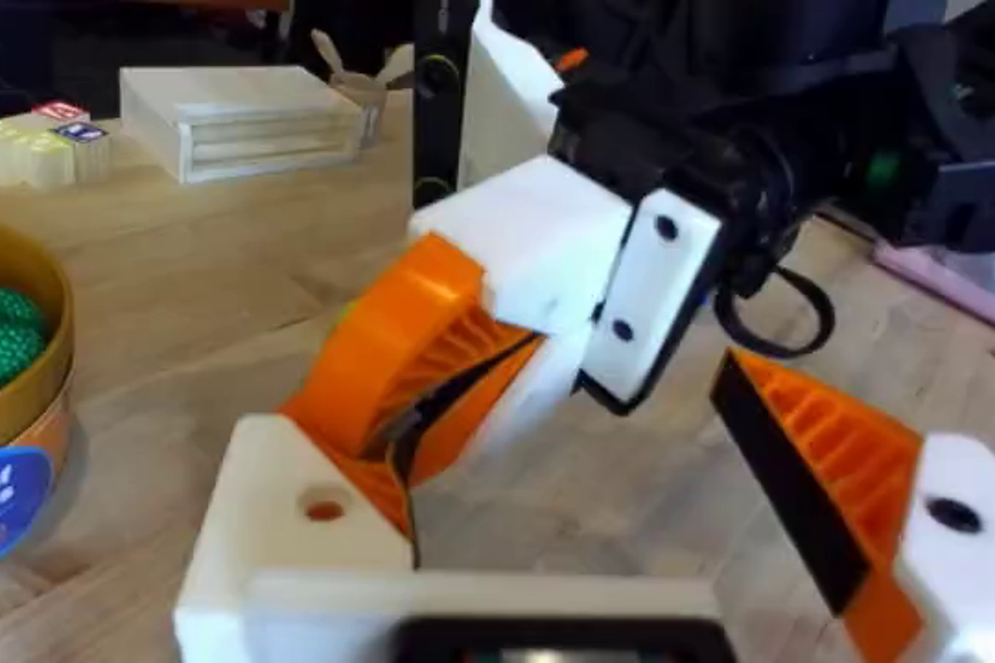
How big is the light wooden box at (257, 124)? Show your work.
True size ≈ 21.3 cm
Opposite edges: (124, 126), (364, 123)
Size in pixels = √((364 − 124)² + (126 − 123)²) = 240 px
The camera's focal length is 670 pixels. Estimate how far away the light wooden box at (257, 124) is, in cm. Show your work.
Distance = focal length × true size ÷ size in pixels = 670 × 21.3 ÷ 240 = 59.5 cm
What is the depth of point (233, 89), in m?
0.60
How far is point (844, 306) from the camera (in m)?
0.67
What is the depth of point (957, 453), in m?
0.12
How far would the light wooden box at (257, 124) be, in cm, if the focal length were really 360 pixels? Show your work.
Distance = focal length × true size ÷ size in pixels = 360 × 21.3 ÷ 240 = 31.9 cm
